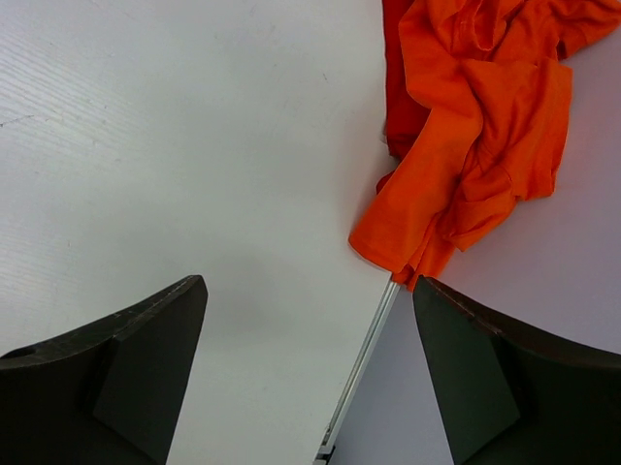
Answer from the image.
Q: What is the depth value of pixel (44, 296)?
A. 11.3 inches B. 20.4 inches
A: A. 11.3 inches
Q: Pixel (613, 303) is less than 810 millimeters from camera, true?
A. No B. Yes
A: B. Yes
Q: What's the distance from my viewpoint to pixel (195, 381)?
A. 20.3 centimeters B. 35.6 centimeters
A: B. 35.6 centimeters
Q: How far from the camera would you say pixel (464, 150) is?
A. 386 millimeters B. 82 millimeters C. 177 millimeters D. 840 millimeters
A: A. 386 millimeters
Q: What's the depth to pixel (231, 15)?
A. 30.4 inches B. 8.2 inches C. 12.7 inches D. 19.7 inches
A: C. 12.7 inches
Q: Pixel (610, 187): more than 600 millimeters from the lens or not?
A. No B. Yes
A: A. No
